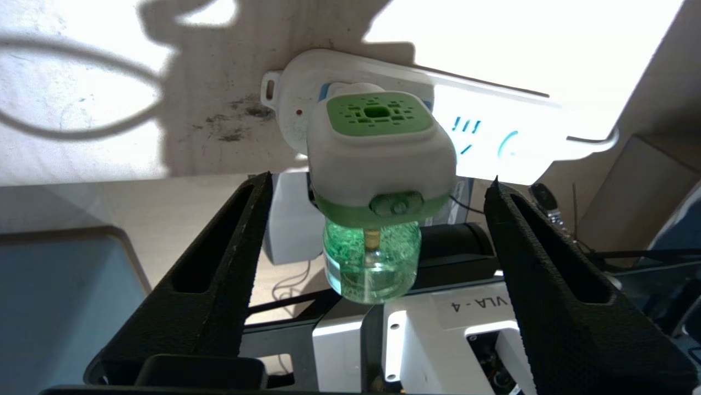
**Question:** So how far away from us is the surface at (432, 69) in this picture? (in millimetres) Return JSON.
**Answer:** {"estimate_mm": 203}

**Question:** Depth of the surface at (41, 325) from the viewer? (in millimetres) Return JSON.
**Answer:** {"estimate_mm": 915}

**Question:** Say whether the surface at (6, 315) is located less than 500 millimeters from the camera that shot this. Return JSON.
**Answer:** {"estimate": false}

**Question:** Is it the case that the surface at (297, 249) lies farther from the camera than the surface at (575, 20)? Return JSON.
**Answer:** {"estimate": true}

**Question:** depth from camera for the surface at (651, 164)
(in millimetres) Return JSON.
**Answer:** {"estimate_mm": 1037}

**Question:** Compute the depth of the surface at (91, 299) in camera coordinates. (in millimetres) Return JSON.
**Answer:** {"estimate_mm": 1017}

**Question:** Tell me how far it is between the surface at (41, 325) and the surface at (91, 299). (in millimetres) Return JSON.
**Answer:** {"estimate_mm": 123}

